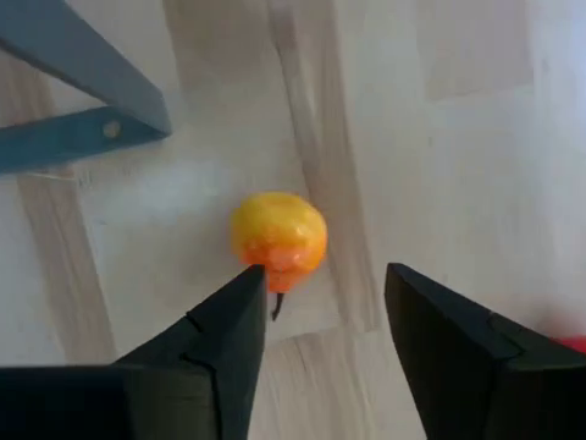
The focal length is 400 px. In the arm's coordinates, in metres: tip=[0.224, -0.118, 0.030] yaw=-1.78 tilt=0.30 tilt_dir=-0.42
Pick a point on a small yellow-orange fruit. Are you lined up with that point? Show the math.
Small yellow-orange fruit: pixel (278, 235)
Going straight down, the gripper lands at: (323, 266)
Gap right in the image ≈ -0.015 m
Gap up in the image ≈ 0.011 m
Image right, in the arm's axes = (cos(yaw), sin(yaw)) = (cos(-1.78), sin(-1.78)) = (-0.208, -0.978)
Image up, in the arm's axes = (-sin(yaw), cos(yaw)) = (0.978, -0.208)
Move = gap right * image right + gap up * image up = -0.015 * (-0.208, -0.978) + 0.011 * (0.978, -0.208) = (0.014, 0.012) m
Goal = tip + move = (0.224, -0.118) + (0.014, 0.012) = (0.238, -0.106) m
Length of the move = sqrt(0.014^2 + 0.012^2) = 0.018 m
Lined up (within 0.02 m)? 0.018 < 0.02, so yes
